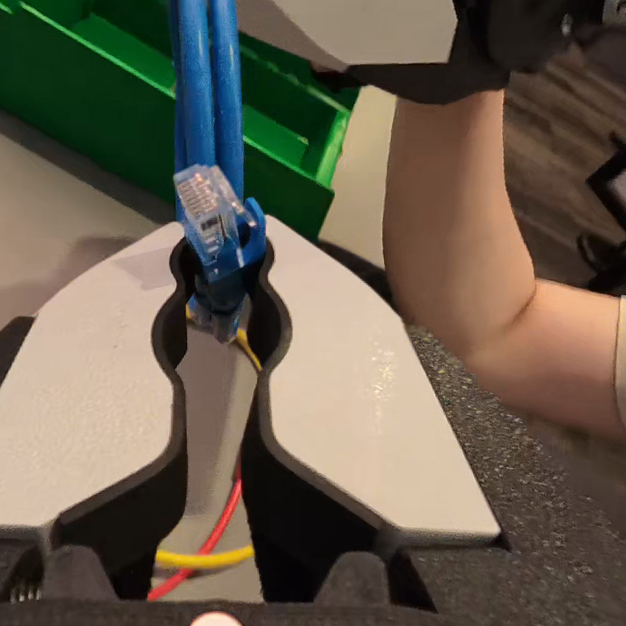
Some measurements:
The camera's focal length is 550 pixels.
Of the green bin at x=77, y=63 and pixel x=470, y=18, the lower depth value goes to pixel x=470, y=18.
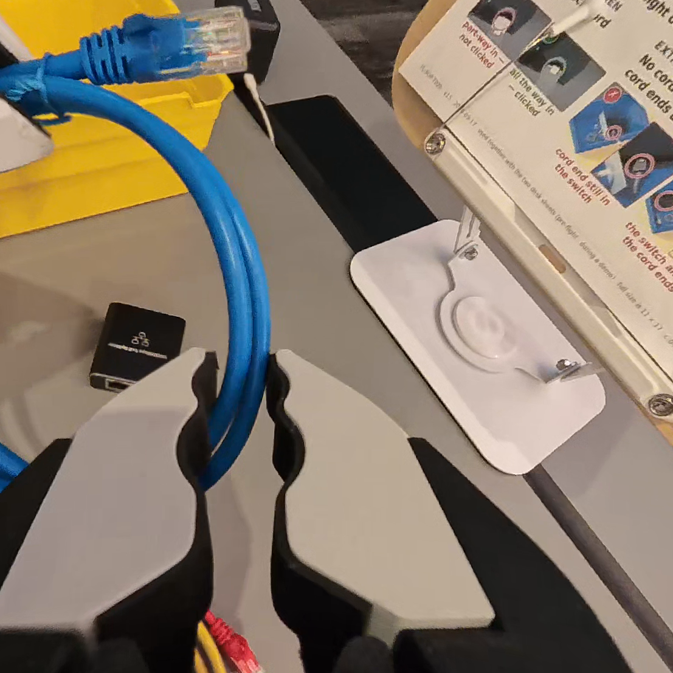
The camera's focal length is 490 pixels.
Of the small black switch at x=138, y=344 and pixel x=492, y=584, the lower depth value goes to pixel x=492, y=584.
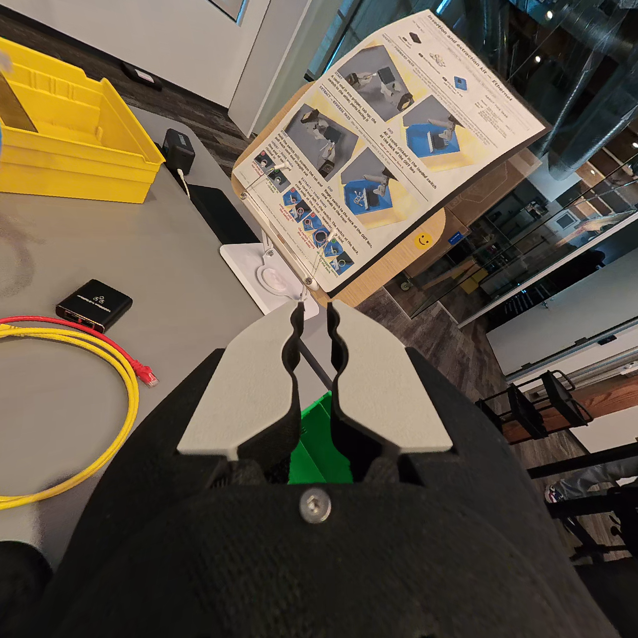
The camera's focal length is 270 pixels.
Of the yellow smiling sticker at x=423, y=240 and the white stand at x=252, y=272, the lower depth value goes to the yellow smiling sticker.
